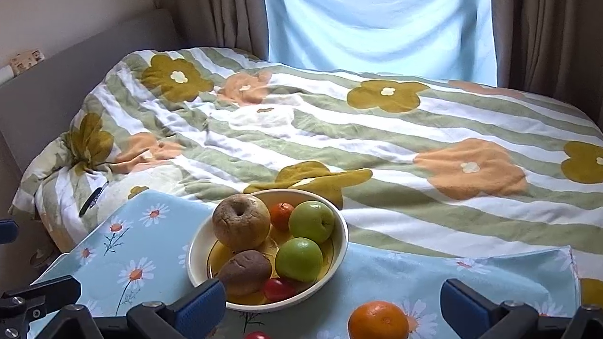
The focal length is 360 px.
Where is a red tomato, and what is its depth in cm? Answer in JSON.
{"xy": [278, 288], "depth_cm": 36.7}
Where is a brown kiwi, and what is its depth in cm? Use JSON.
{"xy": [245, 272], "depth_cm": 37.8}
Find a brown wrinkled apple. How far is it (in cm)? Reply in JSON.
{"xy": [241, 221], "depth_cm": 41.3}
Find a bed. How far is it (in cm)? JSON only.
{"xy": [422, 134], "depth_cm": 98.8}
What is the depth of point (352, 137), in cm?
101.3
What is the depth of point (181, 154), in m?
1.08
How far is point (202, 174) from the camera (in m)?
0.96
